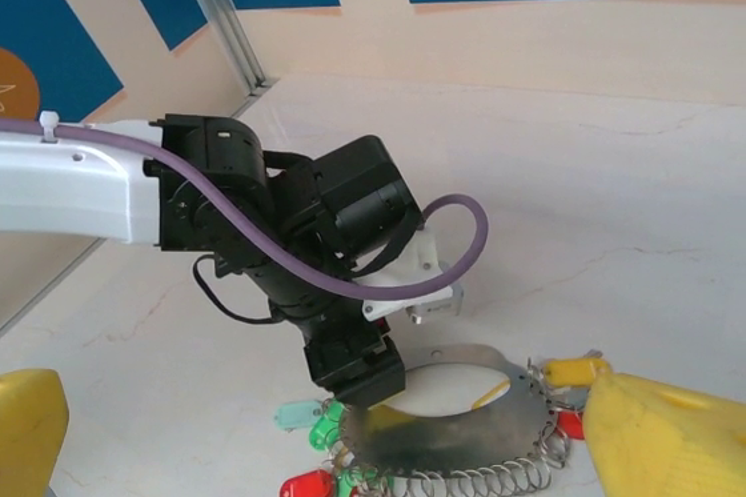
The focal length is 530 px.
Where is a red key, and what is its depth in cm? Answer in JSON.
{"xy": [309, 488], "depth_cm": 41.4}
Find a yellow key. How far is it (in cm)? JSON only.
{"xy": [576, 372], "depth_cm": 41.1}
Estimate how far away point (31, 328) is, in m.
0.704
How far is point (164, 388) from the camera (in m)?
0.551
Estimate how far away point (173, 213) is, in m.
0.289
